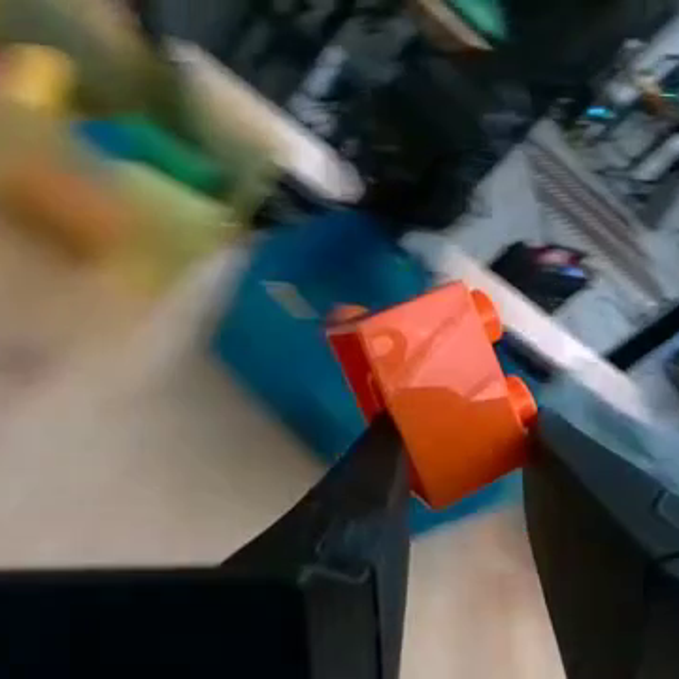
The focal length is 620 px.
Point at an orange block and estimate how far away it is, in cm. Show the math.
Location: (415, 357)
Edge pixels: (402, 304), (483, 485)
Size in pixels = sqrt((483 - 402)^2 + (485 - 304)^2) = 198 px
True size: about 3.1 cm
Depth = focal length * true size / size in pixels = 620 * 3.1 / 198 = 9.7 cm
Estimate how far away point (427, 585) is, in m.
0.335
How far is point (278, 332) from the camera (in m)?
0.321
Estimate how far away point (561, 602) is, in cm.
8.3
